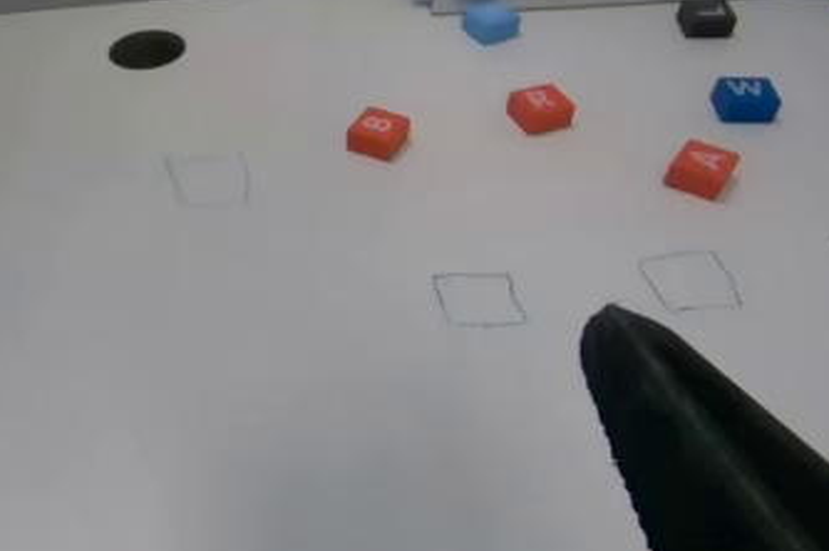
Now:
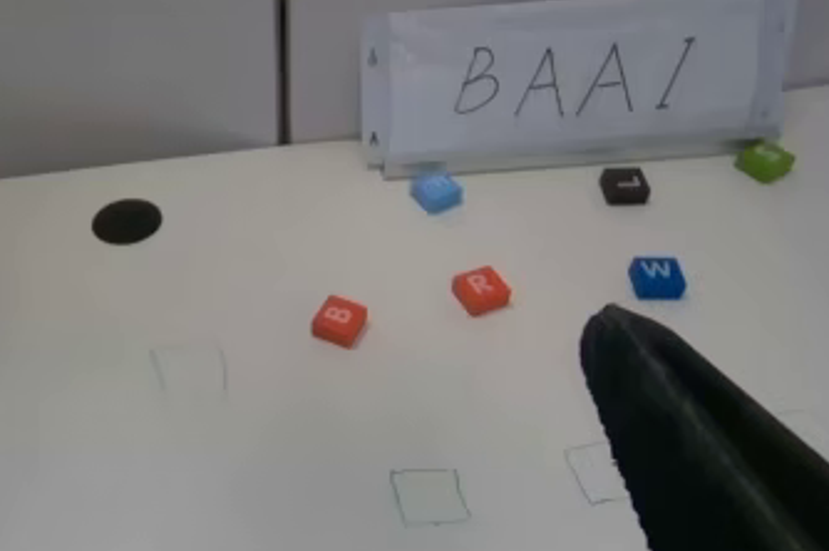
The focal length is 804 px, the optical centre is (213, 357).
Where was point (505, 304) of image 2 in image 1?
[567, 124]
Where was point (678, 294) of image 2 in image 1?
[770, 116]
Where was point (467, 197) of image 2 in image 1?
[526, 29]
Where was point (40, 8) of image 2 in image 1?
out of view
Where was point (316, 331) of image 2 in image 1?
[352, 143]
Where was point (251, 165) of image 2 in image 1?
[286, 1]
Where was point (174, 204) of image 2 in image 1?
[199, 35]
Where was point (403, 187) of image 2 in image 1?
[453, 21]
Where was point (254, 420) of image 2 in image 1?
[278, 226]
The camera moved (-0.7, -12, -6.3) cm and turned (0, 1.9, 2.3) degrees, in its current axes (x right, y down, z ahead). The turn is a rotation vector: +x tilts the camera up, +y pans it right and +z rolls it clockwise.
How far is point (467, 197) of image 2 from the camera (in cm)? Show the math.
In image 1: (526, 29)
Lens distortion: small
Without the rotation = (526, 29) rotated by (0, -1.9, -2.3) degrees = (483, 21)
Parallax in y = 21 − 197 = -176 px
Pixels from centre = 21 − 357 = -336 px
Depth = (focal length × move down − pixels from centre × move ahead) / parallax = (804 × (-12) − (-336) × (-6.3)) / (-176) = (-9648 − 2116.8) / (-176) = -11764.8 / (-176) = 66.8 cm
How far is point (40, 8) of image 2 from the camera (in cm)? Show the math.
In image 1: out of view, so can't triangulate
Depth ≈ 62.9 cm
